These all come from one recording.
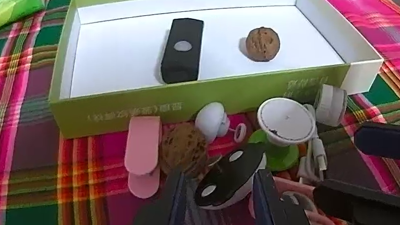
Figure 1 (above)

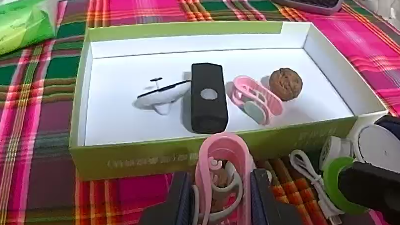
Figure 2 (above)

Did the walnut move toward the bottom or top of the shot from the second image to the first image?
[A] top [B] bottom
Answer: A
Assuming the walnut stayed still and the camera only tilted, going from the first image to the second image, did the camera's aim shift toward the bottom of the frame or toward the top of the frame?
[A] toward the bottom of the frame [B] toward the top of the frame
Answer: B
